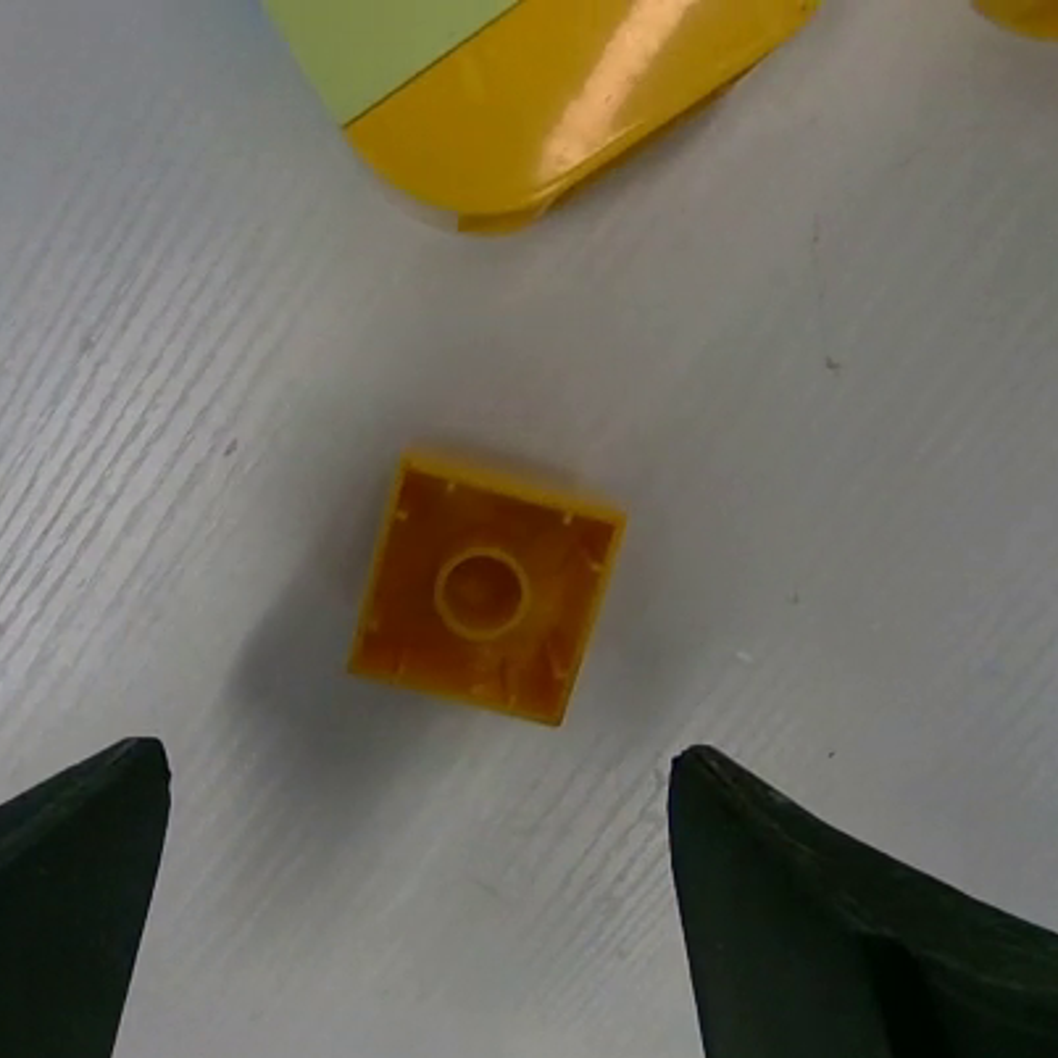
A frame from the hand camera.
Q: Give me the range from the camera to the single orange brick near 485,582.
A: 14.1 cm
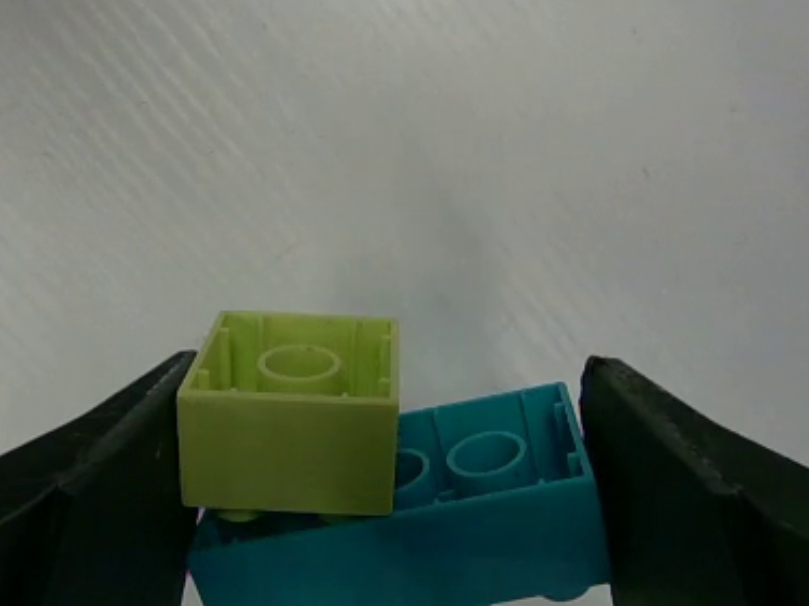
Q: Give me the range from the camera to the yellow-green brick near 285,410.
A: 12.3 cm
